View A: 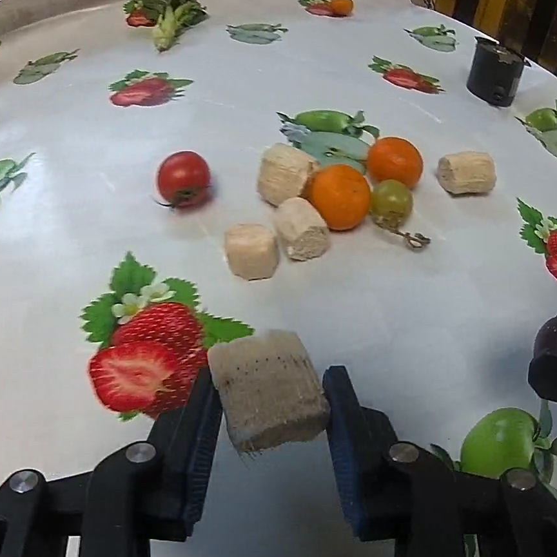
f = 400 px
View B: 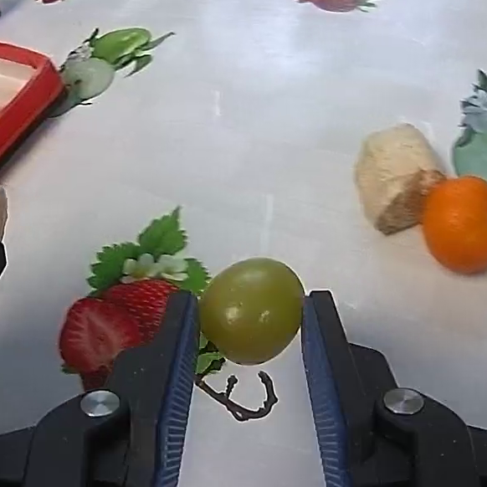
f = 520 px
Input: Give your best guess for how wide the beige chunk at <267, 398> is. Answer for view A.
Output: around 2.8 cm
